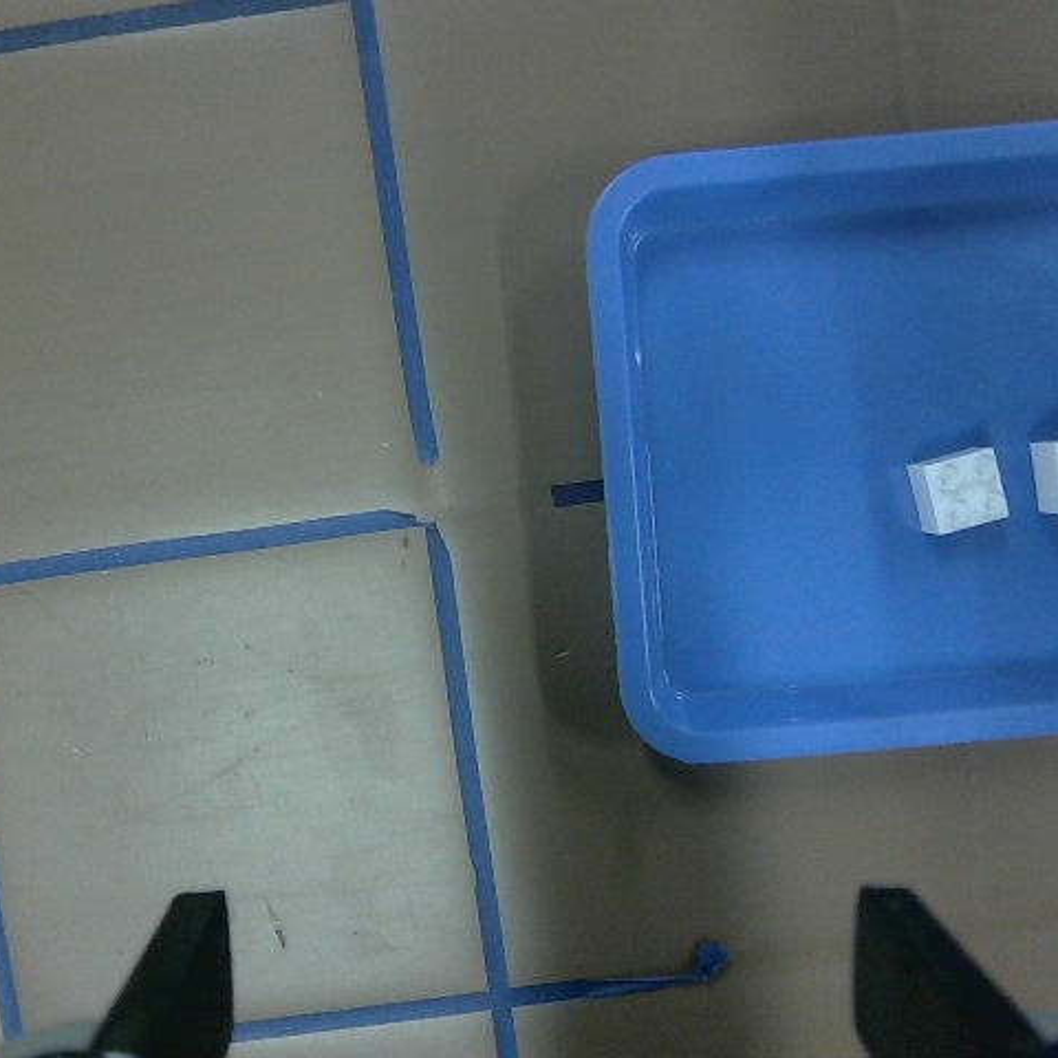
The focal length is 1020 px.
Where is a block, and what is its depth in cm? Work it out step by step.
Position in the image: (959, 494)
Edges: (916, 501), (999, 480)
Apparent size = √((999 - 916)² + (501 - 480)²) = 86 px
Physical size ≈ 3.6 cm
Distance = focal length · physical size / apparent size = 1020 · 3.6 / 86 = 42.7 cm
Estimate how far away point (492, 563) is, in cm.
48.1
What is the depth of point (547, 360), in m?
0.47
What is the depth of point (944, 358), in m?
0.47
